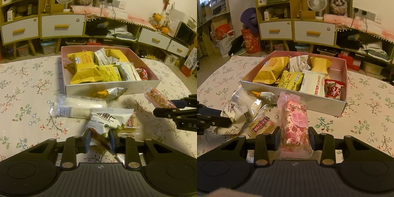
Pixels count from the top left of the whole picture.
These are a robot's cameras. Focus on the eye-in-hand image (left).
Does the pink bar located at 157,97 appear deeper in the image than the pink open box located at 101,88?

No

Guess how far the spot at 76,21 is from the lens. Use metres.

0.787 m

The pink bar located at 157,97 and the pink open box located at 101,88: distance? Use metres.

0.114 m

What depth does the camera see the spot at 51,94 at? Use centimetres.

25.2 cm

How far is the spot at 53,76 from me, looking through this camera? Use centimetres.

29.5 cm

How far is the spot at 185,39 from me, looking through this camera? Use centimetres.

105.1 cm

